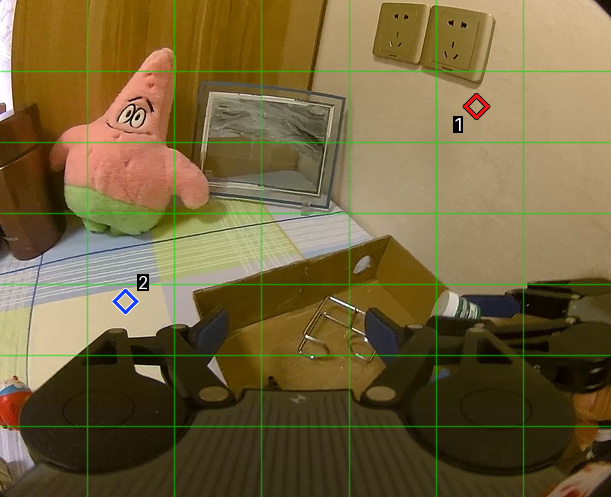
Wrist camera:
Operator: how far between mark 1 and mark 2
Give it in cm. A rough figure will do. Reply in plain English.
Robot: About 42 cm, straight-line.
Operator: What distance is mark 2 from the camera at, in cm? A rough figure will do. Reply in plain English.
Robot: 26 cm from the camera.
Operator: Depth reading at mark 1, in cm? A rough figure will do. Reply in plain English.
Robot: Estimated at 23 cm.
